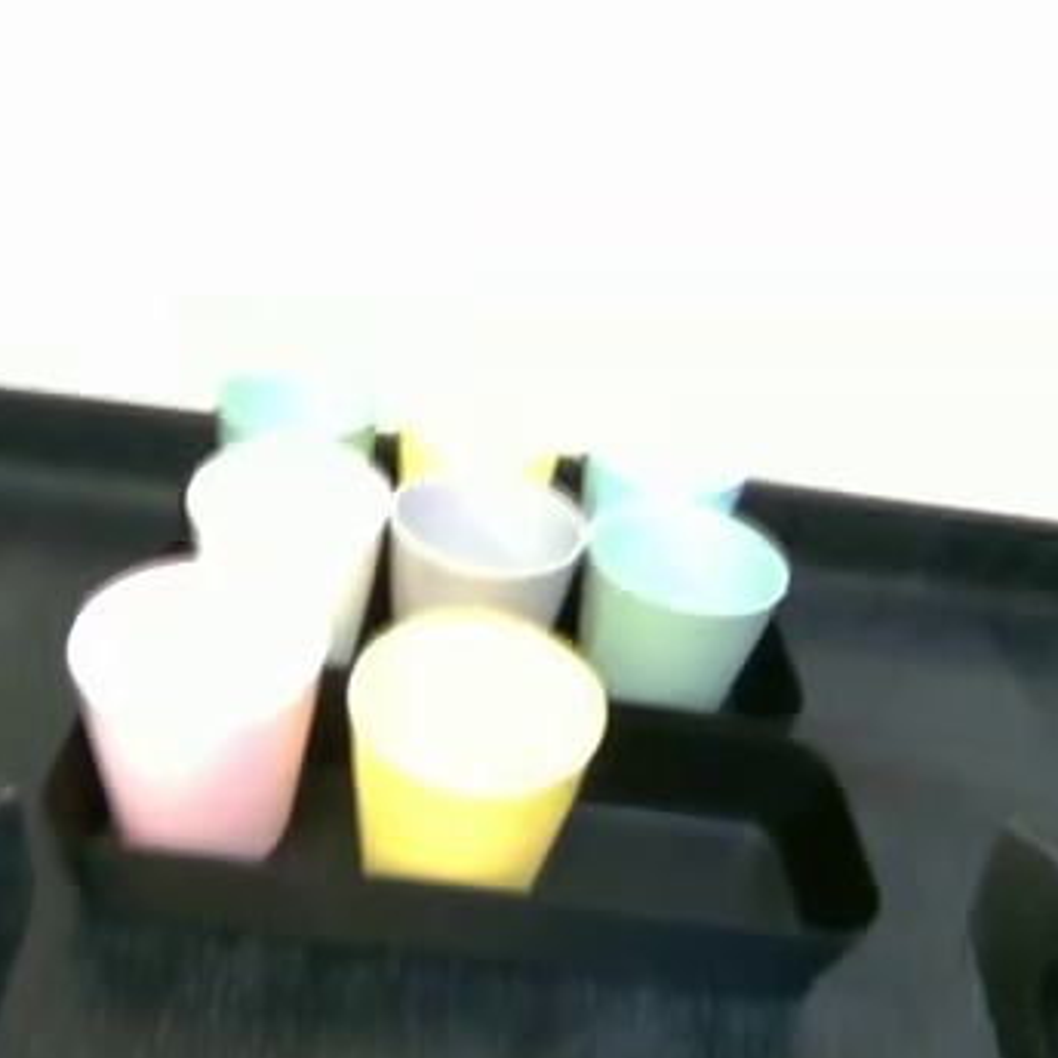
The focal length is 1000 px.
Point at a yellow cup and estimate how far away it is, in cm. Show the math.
Pixel: (475, 748)
Opposite edges: (458, 884), (488, 609)
Apparent span = √((488 - 458)² + (884 - 609)²) = 277 px
Real span ≈ 8.6 cm
Distance = focal length · real span / apparent span = 1000 · 8.6 / 277 = 31.0 cm
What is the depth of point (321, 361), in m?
0.493
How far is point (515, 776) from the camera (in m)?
0.330
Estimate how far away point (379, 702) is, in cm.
31.5
